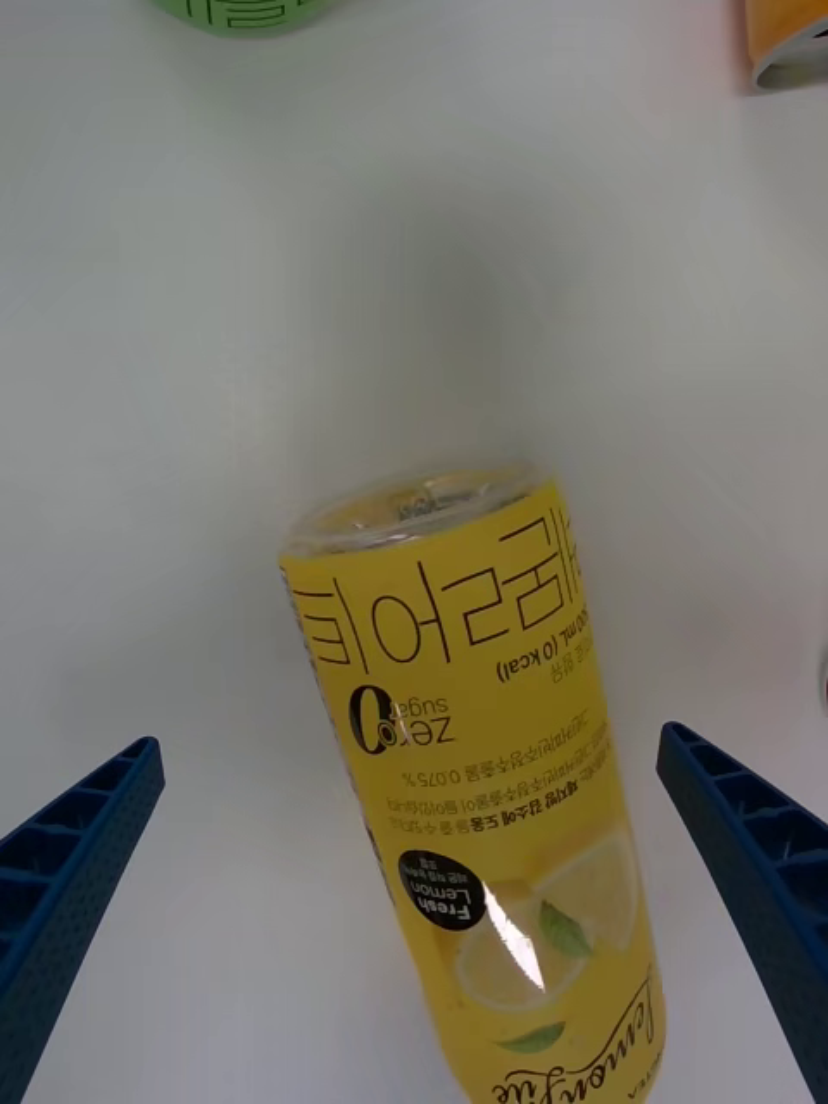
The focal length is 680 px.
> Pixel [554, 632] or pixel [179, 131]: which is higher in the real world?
Pixel [554, 632].
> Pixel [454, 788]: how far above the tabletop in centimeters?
About 6.1 cm.
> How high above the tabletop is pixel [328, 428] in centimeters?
About 0.0 cm.
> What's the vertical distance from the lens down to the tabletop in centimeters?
About 17.5 cm.
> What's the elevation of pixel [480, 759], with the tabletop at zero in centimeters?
About 6.3 cm.
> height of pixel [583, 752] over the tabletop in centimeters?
About 6.0 cm.
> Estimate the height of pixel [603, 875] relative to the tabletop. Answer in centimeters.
About 6.0 cm.
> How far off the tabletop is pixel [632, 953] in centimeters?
About 5.8 cm.
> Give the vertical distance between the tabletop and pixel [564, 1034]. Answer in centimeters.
About 6.3 cm.
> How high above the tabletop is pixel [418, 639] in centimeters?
About 6.2 cm.
